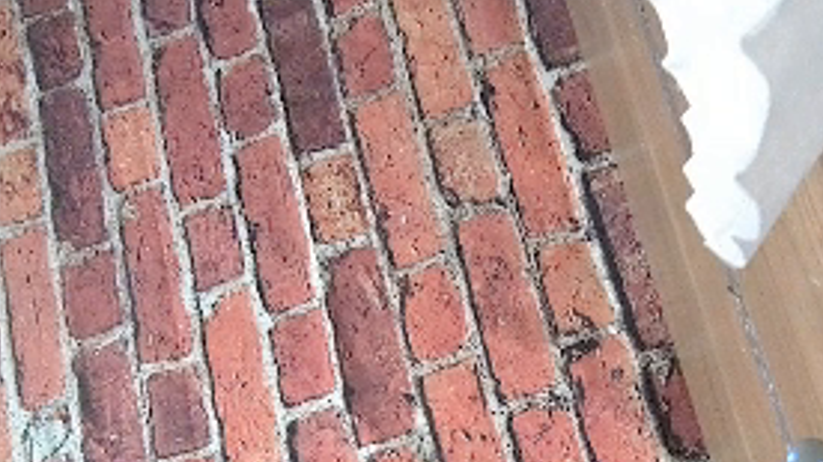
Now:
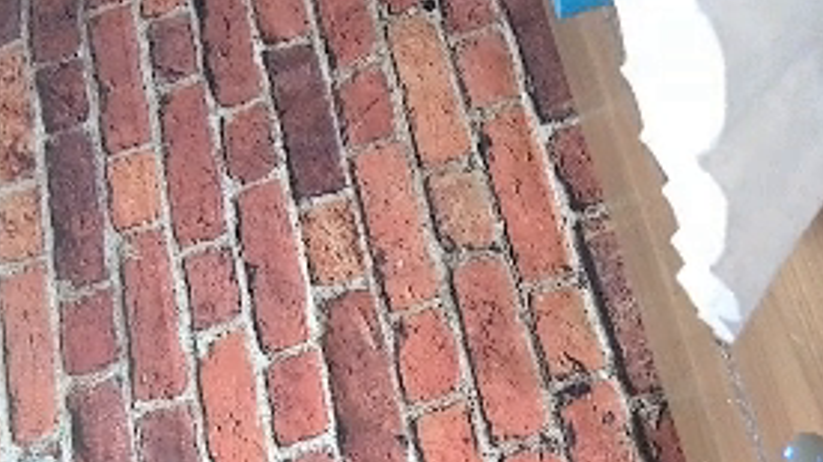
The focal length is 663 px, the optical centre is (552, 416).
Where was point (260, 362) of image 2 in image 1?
[265, 322]
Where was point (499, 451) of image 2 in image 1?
[508, 409]
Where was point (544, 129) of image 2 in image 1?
[549, 76]
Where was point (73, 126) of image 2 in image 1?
[66, 83]
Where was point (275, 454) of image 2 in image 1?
[283, 415]
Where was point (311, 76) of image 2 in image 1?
[308, 24]
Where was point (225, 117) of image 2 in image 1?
[220, 70]
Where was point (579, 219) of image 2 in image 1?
[587, 169]
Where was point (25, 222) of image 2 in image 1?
[23, 183]
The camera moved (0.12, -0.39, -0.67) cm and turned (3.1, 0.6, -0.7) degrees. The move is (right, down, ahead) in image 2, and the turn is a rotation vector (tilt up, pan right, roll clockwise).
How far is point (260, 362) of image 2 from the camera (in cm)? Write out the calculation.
Match in image 1: (265, 322)
Lens distortion: small
Without the rotation = (265, 322) rotated by (-3.1, -0.6, 0.7) degrees = (260, 354)
Shift in y = 354 − 362 = -8 px, too small to triangulate
Estimated depth ≈ 68.2 cm
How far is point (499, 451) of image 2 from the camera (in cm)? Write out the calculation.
Match in image 1: (508, 409)
Lens distortion: small
Without the rotation = (508, 409) rotated by (-3.1, -0.6, 0.7) degrees = (501, 444)
Shift in y = 444 − 451 = -7 px, too small to triangulate
Estimated depth ≈ 63.8 cm
